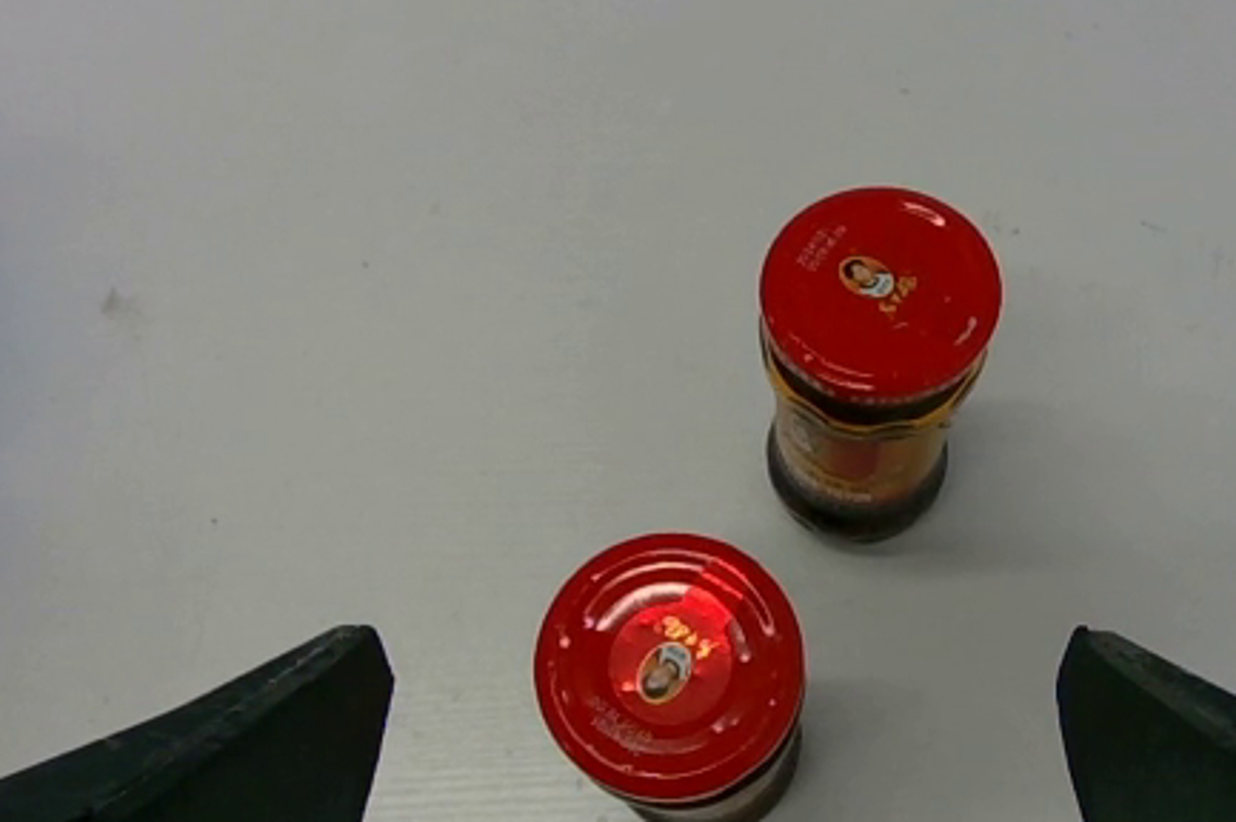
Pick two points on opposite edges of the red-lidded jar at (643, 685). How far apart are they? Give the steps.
Real size ≈ 6.3 cm
Edge pixels: (538, 685), (803, 685)
Size in pixels = 803 - 538 = 265 px
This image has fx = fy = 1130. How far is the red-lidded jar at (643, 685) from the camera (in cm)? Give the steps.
Depth = focal length · real size / size in pixels = 1130 · 6.3 / 265 = 26.9 cm
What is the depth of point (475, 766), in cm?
39.4
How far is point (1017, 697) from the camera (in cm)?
39.2
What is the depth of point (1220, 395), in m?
0.430
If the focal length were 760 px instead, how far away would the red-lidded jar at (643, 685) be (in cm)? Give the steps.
Depth = focal length · real size / size in pixels = 760 · 6.3 / 265 = 18.1 cm
